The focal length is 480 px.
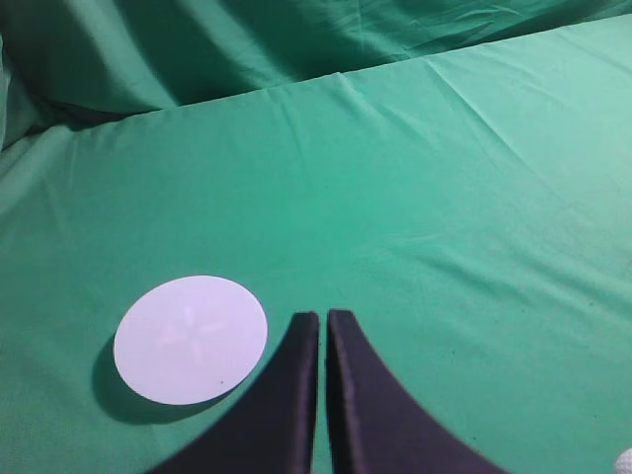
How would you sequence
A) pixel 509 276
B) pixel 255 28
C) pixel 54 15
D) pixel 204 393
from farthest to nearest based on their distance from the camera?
pixel 255 28 > pixel 54 15 > pixel 509 276 > pixel 204 393

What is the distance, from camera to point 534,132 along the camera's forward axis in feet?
1.829

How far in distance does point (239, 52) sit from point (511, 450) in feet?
1.943

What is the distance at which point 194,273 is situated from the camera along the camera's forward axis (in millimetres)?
450

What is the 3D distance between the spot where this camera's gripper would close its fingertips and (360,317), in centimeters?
28.0

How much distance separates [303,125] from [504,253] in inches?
12.00

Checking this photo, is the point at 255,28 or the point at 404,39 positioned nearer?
the point at 255,28

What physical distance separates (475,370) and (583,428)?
0.072m

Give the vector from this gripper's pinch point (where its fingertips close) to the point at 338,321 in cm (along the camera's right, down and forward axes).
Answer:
(0.3, -0.9, -1.1)

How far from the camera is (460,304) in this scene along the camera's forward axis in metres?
0.394

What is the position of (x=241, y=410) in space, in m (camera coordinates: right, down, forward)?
(-0.012, 0.029, 0.075)

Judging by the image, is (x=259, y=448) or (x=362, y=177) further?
(x=362, y=177)

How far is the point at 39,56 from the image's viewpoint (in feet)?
2.026

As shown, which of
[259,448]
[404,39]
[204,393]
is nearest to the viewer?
[259,448]

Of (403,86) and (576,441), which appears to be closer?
(576,441)

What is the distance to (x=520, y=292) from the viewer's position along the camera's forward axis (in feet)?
1.301

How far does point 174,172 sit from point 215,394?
0.995 ft

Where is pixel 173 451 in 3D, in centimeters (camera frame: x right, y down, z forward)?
(-9.6, 15.6, 33.0)

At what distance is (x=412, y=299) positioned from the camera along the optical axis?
1.319ft

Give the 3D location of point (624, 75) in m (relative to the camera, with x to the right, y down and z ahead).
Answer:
(0.395, -0.187, 0.629)

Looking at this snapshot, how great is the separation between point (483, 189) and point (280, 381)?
0.451 meters

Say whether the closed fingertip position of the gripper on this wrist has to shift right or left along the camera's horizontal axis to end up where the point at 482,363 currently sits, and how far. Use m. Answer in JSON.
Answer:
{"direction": "right", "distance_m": 0.118}

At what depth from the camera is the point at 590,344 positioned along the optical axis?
1.172 feet

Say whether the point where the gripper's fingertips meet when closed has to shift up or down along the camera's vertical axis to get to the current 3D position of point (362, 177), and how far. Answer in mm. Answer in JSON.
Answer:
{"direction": "up", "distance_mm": 80}

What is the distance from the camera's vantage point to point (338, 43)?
721mm

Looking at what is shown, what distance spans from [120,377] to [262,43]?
50.2 cm

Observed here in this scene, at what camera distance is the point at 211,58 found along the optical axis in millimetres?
690
